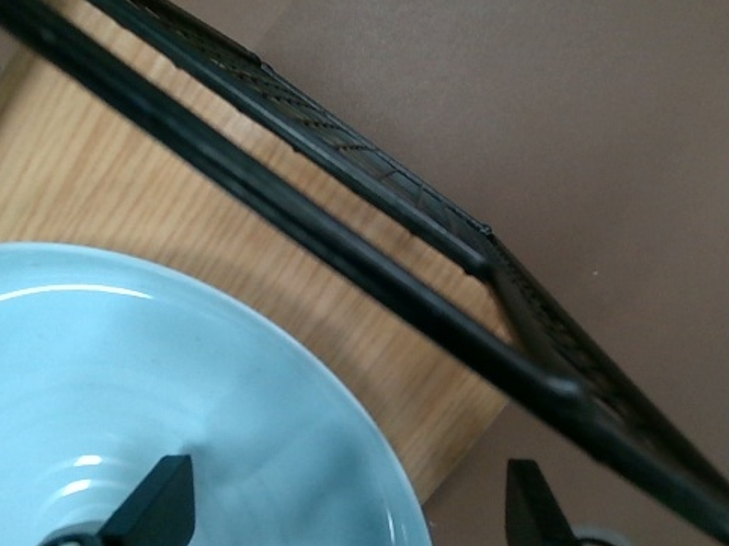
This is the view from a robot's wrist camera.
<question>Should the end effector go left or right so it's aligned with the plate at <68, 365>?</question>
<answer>left</answer>
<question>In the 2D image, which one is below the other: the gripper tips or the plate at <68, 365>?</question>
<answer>the gripper tips</answer>
